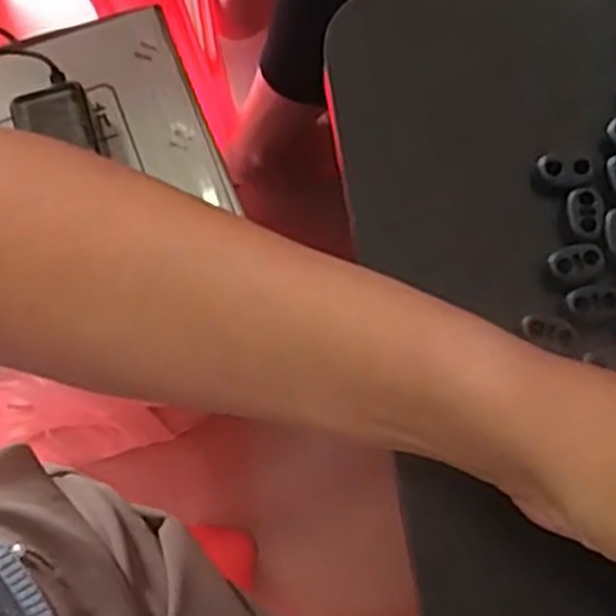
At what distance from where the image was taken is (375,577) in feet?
3.616

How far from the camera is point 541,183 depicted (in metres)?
0.325

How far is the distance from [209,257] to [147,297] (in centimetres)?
2.3

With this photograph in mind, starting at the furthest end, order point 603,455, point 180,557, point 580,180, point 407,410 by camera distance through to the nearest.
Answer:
point 180,557 > point 580,180 > point 407,410 > point 603,455

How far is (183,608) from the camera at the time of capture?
44.5cm

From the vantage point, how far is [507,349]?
24.0cm

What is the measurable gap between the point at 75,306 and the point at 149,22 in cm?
48.0

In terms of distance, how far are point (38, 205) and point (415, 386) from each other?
13.0 centimetres

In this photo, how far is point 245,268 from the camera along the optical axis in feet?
0.860

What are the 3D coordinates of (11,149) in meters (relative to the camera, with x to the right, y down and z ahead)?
(-0.095, -0.050, 0.279)

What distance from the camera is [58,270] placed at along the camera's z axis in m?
0.265

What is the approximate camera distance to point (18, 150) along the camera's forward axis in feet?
0.916

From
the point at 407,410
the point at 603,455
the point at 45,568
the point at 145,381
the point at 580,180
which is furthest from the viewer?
the point at 45,568

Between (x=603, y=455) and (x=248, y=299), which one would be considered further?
(x=248, y=299)

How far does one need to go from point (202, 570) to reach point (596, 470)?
303 millimetres

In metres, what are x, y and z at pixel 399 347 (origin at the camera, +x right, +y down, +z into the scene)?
(0.027, 0.012, 0.246)

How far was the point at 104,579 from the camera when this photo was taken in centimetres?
42.4

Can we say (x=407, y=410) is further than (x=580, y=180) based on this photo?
No

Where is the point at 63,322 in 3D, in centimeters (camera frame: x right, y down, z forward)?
(-7.8, 0.5, 27.2)

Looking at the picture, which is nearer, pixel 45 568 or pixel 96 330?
pixel 96 330

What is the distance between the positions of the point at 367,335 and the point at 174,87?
1.668 feet

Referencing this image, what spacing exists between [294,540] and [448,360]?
0.931 metres

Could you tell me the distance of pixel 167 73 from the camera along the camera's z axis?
0.701 metres
